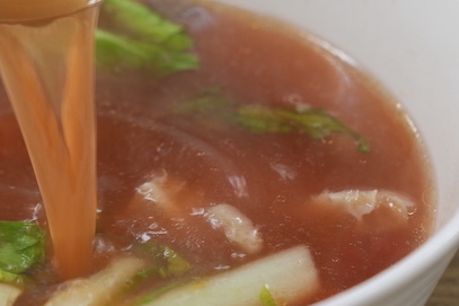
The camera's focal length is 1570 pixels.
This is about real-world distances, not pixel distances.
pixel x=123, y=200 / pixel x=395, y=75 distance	80 mm
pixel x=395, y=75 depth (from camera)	390 mm
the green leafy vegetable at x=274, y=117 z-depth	386 mm
